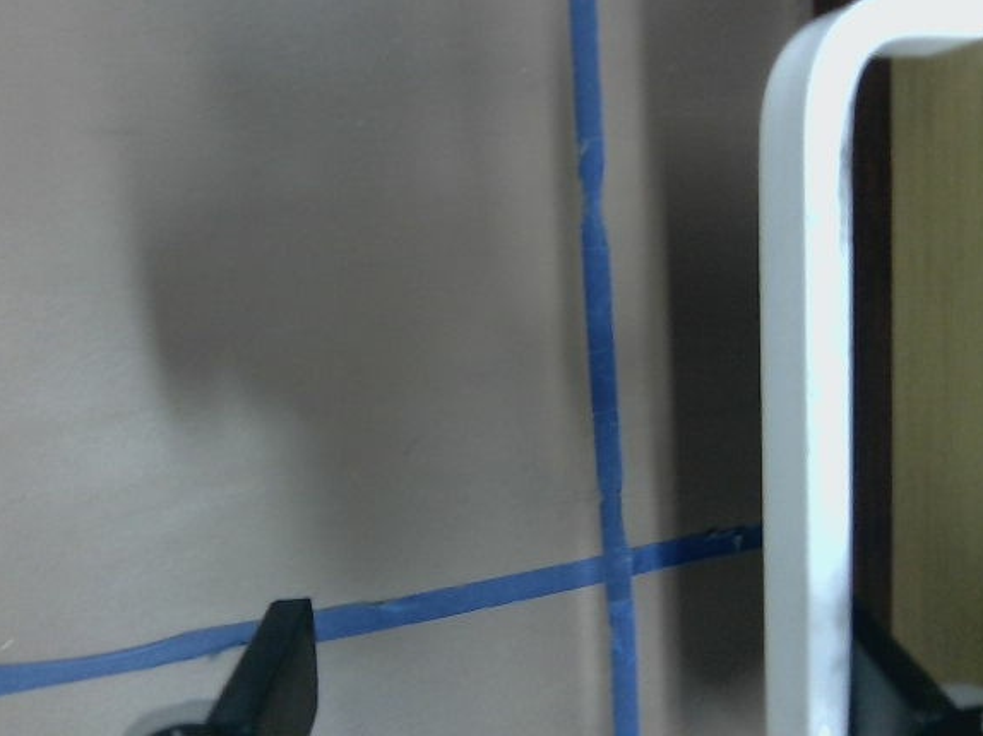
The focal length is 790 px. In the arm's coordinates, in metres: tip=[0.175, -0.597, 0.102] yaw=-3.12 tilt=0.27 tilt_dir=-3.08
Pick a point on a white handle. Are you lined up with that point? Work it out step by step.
White handle: at (809, 379)
Spot straight below the gripper: (443, 474)
Error right in the image ≈ 0.046 m
Error up in the image ≈ 0.048 m
Image right, in the arm's axes = (cos(yaw), sin(yaw)) = (cos(-3.12), sin(-3.12)) = (-1.000, -0.022)
Image up, in the arm's axes = (-sin(yaw), cos(yaw)) = (0.022, -1.000)
Move = error right · image right + error up · image up = 0.046 · (-1.000, -0.022) + 0.048 · (0.022, -1.000) = (-0.045, -0.049) m
New position = tip + move = (0.175, -0.597) + (-0.045, -0.049) = (0.130, -0.646) m
Length of the move = √((-0.045)² + (-0.049)²) = 0.067 m
Lined up (within 0.02 m)? 0.067 ≥ 0.02, so no
